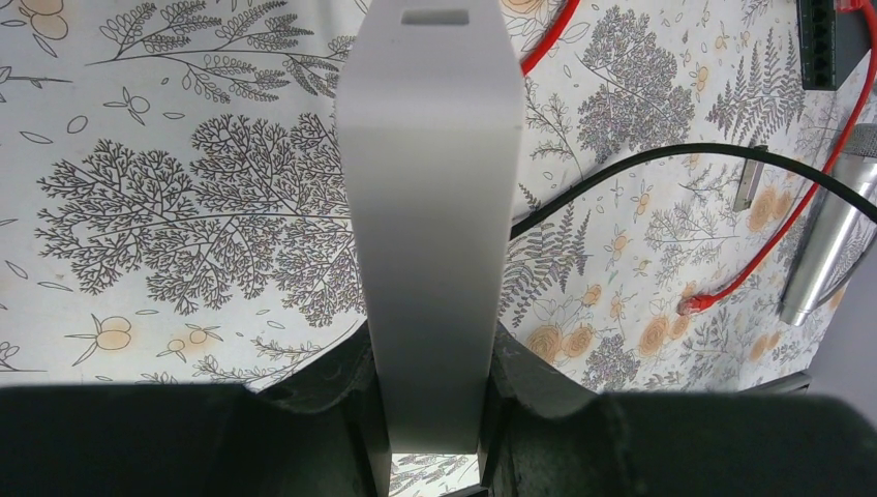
Centering the tool tip on the flowery cloth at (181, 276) calls for a sideways translation of 10.5 centimetres to the left.
Measured from the camera, the flowery cloth is 18.3 centimetres away.
